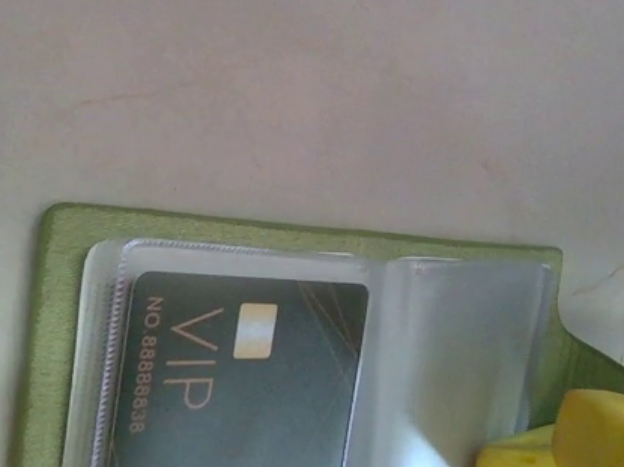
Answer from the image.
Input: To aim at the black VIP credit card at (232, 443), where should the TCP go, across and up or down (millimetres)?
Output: 5 to the left; 26 down
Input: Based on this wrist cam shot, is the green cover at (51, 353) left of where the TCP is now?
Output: yes
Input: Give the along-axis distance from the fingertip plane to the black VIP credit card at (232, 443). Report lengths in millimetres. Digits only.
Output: 19
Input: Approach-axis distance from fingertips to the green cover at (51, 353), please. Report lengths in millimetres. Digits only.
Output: 18
